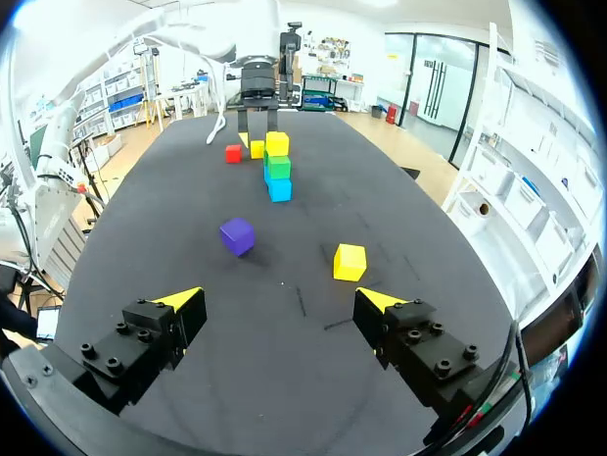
**Question:** Which object lies further away from the lens, the spot at pixel [142, 163] or the spot at pixel [450, 200]?
**Answer:** The spot at pixel [450, 200].

**Question:** camera to the spot at pixel [221, 322] distance pls
**Answer:** 17.7 centimetres.

**Question:** Is the spot at pixel [112, 263] more than 50 centimetres from where the picture was taken? Write 1 for yes and 0 for no.
**Answer:** 0

**Question:** Would you say the spot at pixel [174, 257] or the spot at pixel [177, 325] is farther from the camera?
**Answer:** The spot at pixel [174, 257].

**Question:** Estimate the true distance between the spot at pixel [221, 322] and the spot at pixel [112, 263].
**Answer:** 18.8 centimetres.

**Question:** What's the camera's distance to the spot at pixel [363, 216]?
**Answer:** 31.5 centimetres.

**Question:** Estimate how far the spot at pixel [174, 257] lies from the spot at pixel [363, 216] in the physical scene.
**Answer:** 27.6 centimetres.

